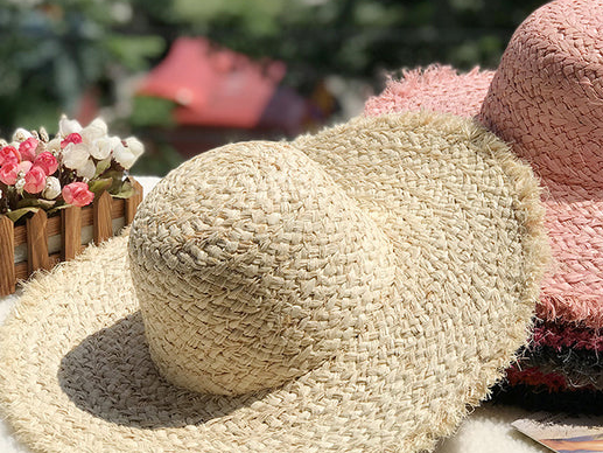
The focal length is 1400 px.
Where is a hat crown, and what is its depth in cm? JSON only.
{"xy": [253, 269], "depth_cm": 94.7}
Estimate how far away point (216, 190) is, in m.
0.96
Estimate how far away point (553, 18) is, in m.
1.07
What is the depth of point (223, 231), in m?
0.94
